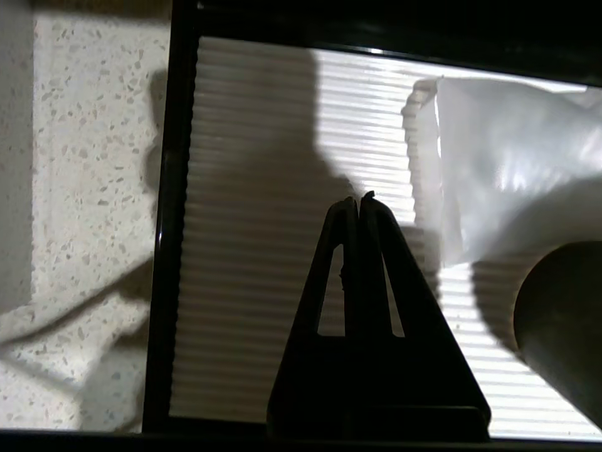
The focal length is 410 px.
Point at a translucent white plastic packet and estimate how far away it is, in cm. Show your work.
Position in the image: (545, 171)
Edge pixels: (533, 86), (555, 244)
Size in pixels = √((555 − 533)² + (244 − 86)²) = 160 px
Physical size ≈ 5.8 cm
Depth = focal length × physical size ÷ size in pixels = 410 × 5.8 ÷ 160 = 14.9 cm
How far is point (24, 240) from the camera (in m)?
0.20
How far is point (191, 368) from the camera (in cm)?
15.3
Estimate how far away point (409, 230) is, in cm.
15.4
